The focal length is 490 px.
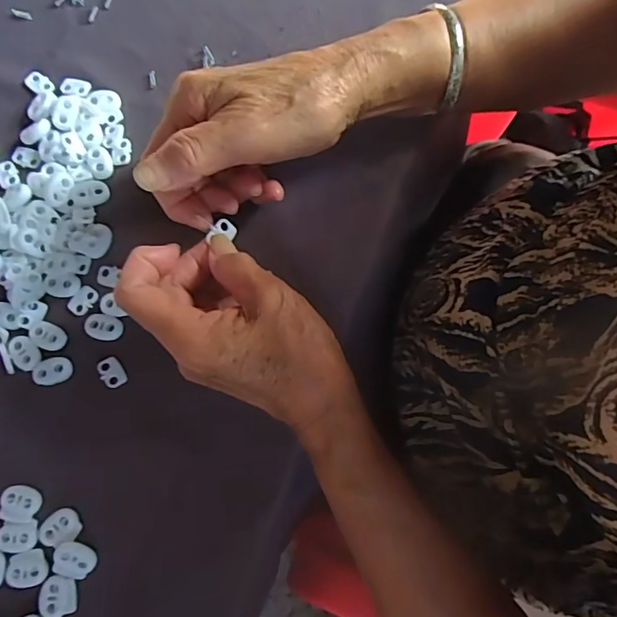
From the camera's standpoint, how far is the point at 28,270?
30.8 centimetres

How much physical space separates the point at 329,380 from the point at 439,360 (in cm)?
9.9

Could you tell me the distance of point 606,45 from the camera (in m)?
0.288

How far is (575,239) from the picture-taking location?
0.811 feet

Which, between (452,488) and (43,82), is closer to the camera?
(452,488)

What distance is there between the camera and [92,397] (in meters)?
0.297

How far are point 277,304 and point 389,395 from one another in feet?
0.457

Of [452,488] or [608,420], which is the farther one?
[452,488]

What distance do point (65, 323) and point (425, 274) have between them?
0.790 feet

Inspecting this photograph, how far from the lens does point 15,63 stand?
0.355 metres

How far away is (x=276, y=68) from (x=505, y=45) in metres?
0.138

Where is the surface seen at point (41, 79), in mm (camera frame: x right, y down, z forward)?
(-181, -155, 348)

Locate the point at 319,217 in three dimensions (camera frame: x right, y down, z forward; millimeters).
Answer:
(8, -59, 320)

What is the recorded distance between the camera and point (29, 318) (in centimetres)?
30.7

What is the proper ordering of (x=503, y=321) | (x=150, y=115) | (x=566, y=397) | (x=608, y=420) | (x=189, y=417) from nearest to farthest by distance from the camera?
(x=608, y=420) < (x=566, y=397) < (x=503, y=321) < (x=189, y=417) < (x=150, y=115)

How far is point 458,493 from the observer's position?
308 mm

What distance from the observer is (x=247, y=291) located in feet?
0.802

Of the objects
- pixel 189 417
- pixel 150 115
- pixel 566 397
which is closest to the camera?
pixel 566 397

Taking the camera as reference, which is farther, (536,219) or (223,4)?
(223,4)

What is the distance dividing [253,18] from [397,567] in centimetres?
36.4

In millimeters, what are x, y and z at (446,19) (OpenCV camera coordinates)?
(76, -157, 271)

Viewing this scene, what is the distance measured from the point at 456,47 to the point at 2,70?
30.4cm

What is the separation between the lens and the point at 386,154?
12.68 inches
